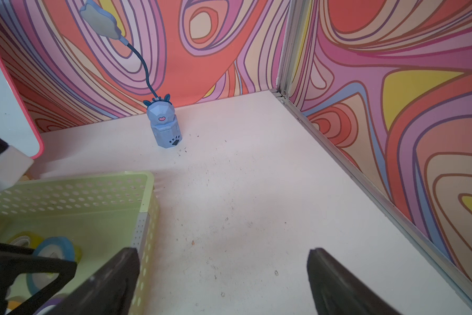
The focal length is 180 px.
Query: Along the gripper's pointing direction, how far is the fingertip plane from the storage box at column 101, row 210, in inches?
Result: Still 6.9 inches.
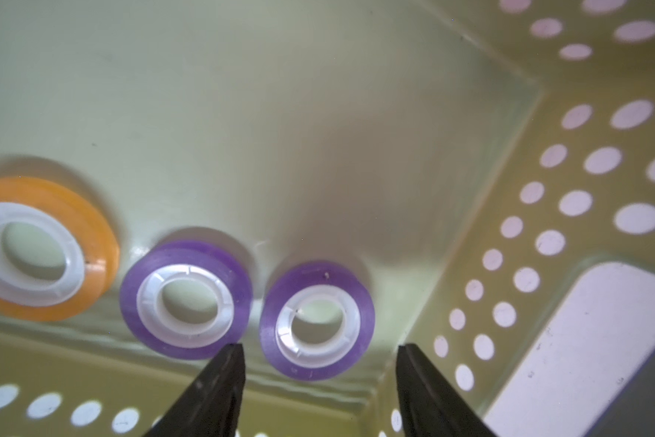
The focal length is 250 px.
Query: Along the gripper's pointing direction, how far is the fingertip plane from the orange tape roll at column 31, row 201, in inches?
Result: Still 0.9 inches.
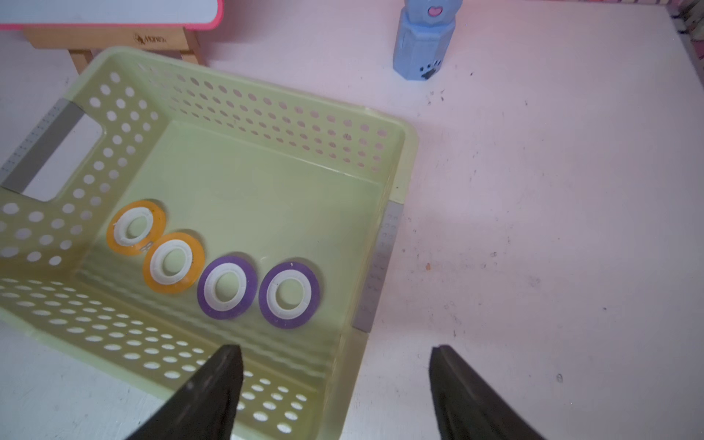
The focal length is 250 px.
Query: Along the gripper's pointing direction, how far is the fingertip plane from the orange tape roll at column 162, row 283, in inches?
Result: Still 4.6 inches.
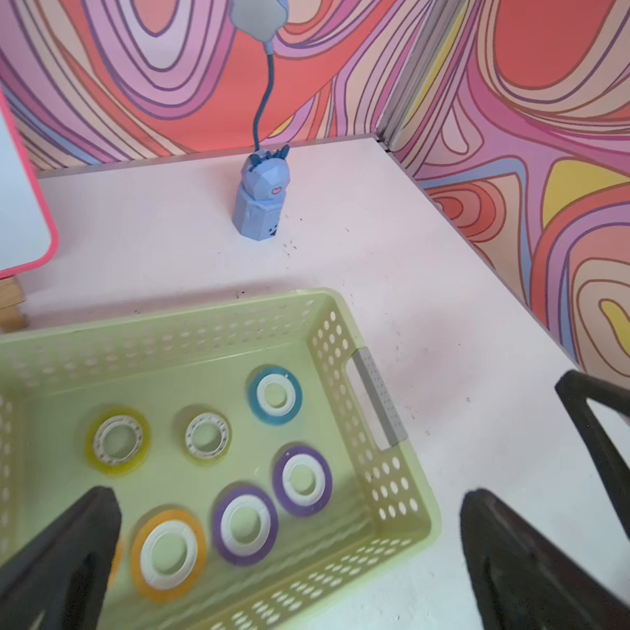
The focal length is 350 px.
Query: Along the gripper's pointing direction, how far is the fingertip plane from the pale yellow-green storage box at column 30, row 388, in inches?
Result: Still 6.5 inches.
